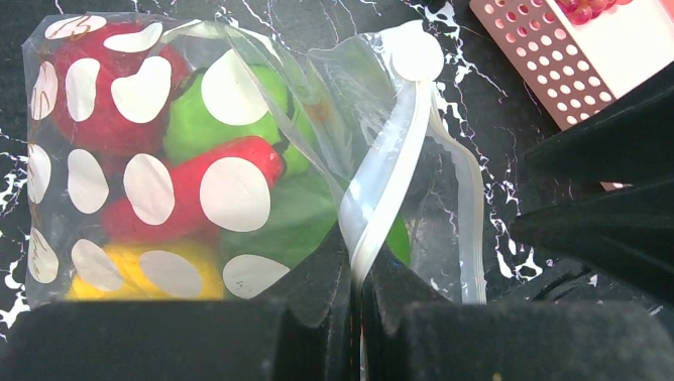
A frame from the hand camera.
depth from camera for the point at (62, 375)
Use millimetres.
32 mm

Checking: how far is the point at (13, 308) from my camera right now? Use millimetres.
280 mm

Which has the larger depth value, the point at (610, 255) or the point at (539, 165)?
the point at (539, 165)

